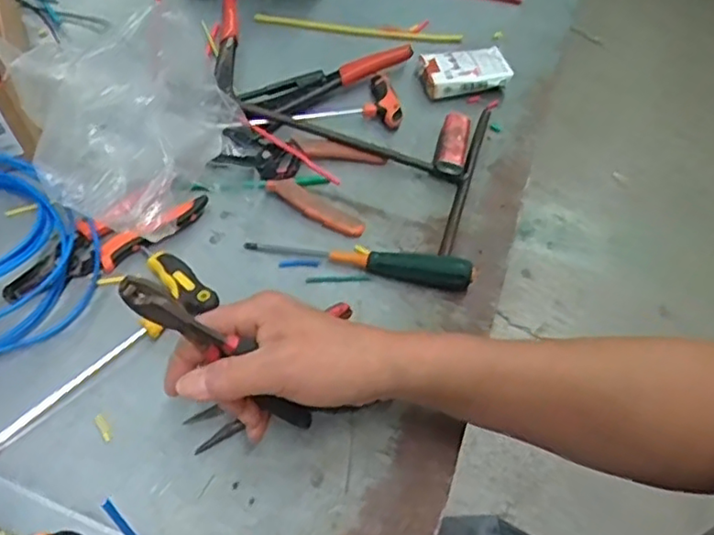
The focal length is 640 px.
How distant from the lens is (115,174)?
0.48m

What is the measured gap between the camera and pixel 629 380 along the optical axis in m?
0.40

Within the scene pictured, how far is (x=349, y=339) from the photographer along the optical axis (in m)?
0.40

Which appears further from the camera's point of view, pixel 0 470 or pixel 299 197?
pixel 299 197

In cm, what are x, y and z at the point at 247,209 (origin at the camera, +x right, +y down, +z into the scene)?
(-9.7, -5.1, 56.3)

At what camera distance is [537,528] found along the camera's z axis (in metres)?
1.04

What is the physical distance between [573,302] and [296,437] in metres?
1.03

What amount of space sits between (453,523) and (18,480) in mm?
333

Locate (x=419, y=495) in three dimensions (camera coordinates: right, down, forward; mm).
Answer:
(43, 157, 440)

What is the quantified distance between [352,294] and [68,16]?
460mm

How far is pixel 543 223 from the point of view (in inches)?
55.17

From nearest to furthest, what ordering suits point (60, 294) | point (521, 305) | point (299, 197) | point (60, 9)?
1. point (60, 294)
2. point (299, 197)
3. point (60, 9)
4. point (521, 305)

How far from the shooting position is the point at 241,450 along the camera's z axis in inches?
17.49

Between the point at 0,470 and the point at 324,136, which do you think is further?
the point at 324,136

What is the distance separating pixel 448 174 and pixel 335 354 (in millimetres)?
261

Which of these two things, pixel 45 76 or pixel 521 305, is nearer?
pixel 45 76

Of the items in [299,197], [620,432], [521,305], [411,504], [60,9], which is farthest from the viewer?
[521,305]

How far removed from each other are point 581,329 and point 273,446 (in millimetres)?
984

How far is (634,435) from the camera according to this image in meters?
0.40

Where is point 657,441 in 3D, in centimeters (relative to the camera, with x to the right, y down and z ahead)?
(18.5, 10.7, 39.3)

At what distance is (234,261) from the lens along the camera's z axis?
1.762ft

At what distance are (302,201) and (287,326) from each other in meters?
0.19

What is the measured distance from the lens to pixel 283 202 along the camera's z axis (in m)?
0.56
